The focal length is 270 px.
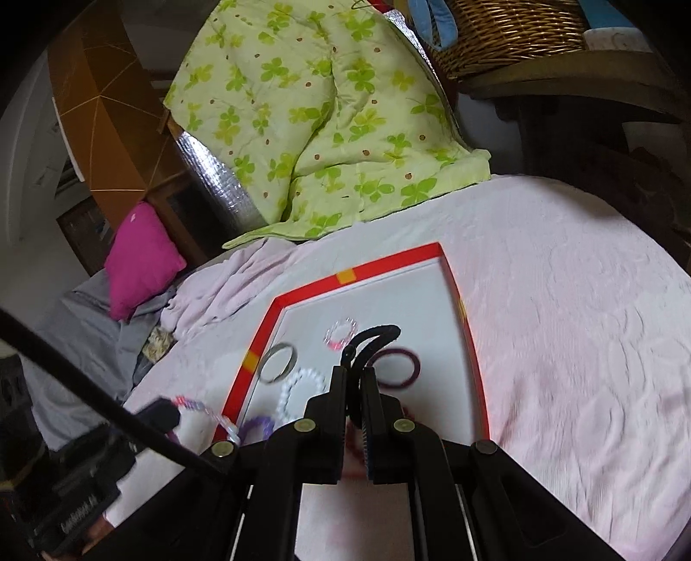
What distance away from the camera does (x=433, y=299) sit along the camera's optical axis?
0.951 ft

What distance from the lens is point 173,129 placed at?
0.780m

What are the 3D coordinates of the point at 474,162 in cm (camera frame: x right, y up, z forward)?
(28.7, 32.6, 50.0)

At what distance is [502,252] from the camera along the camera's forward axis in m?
0.301

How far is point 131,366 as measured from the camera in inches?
23.06

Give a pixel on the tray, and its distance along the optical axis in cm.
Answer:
(345,276), 37.8 cm

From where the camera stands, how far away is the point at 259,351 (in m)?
0.350

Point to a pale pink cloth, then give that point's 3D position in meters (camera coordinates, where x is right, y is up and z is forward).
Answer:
(561,324), at (0.199, -0.019, 0.191)

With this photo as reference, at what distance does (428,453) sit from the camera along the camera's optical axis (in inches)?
2.52

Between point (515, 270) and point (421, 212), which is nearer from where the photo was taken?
point (515, 270)

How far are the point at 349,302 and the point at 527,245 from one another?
0.835 feet

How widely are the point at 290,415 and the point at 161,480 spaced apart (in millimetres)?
265

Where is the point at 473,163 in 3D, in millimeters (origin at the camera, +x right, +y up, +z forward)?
(284, 324, 501)

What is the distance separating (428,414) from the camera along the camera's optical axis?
0.196 m

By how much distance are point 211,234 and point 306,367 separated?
967mm

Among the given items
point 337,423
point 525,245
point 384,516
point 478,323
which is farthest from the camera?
point 525,245

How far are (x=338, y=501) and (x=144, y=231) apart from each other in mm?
999

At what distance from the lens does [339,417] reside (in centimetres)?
8.6

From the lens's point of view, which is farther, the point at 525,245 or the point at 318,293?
the point at 318,293
